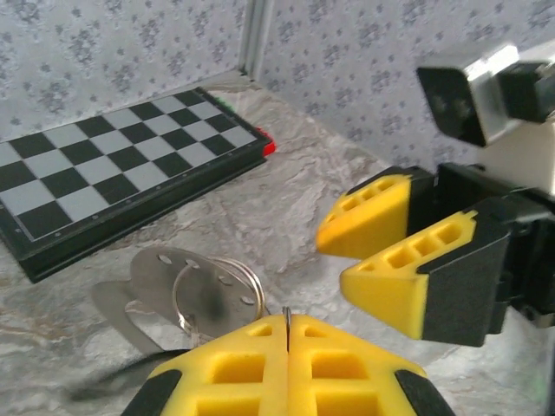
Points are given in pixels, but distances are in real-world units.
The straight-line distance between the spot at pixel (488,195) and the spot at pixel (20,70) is 56 cm.
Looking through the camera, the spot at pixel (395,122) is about 68 cm away.
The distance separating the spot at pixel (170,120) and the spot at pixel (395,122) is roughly 43 cm.
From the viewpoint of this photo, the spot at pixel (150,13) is 55 cm away.
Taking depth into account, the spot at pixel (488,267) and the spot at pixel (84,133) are 49 cm apart.
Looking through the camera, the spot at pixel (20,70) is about 44 cm away.
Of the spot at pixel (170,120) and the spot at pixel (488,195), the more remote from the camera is the spot at pixel (170,120).
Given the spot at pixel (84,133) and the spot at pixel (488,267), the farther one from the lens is the spot at pixel (84,133).
